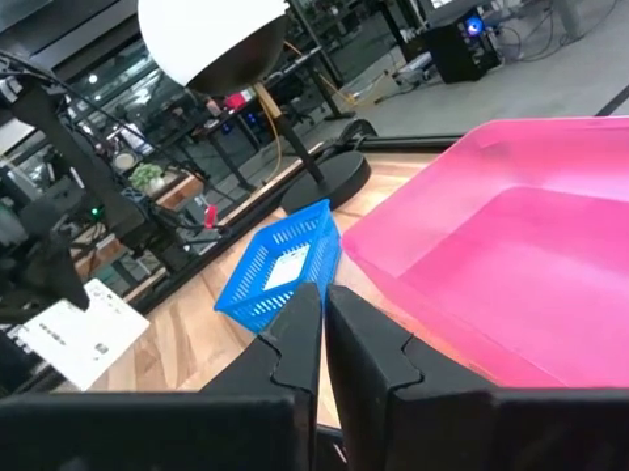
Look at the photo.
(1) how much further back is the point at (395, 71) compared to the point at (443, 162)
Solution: approximately 4002mm
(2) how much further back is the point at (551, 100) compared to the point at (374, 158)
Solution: approximately 1789mm
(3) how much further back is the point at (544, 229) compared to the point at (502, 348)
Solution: approximately 139mm
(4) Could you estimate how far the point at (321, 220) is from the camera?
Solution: approximately 474mm
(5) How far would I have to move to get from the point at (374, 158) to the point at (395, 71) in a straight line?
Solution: approximately 4078mm
